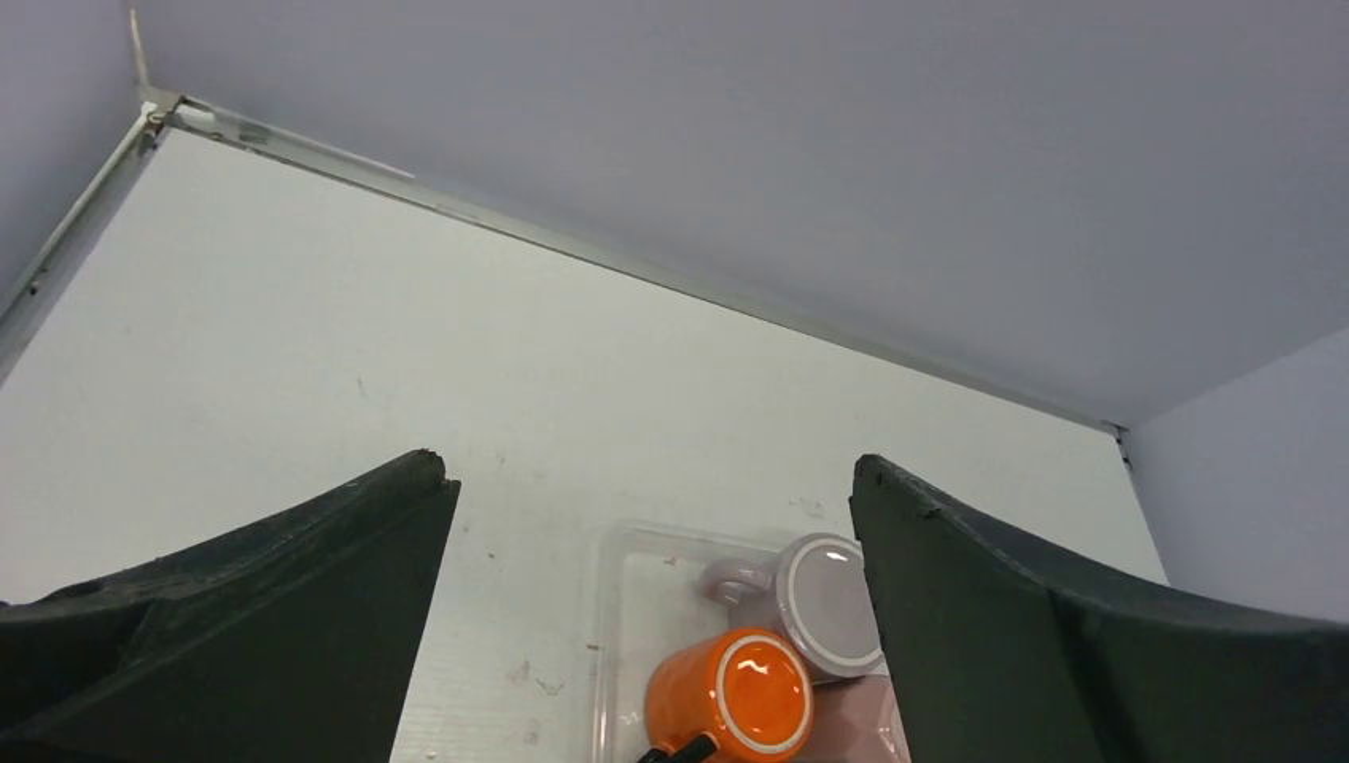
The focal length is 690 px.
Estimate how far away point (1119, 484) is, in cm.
86.9
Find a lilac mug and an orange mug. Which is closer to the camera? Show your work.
Lilac mug: pixel (799, 596), depth: about 48.1 cm
Orange mug: pixel (727, 687), depth: about 42.4 cm
Compare the depths: 42.4 < 48.1
Answer: orange mug
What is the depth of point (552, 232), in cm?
67.4
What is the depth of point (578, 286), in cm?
65.2
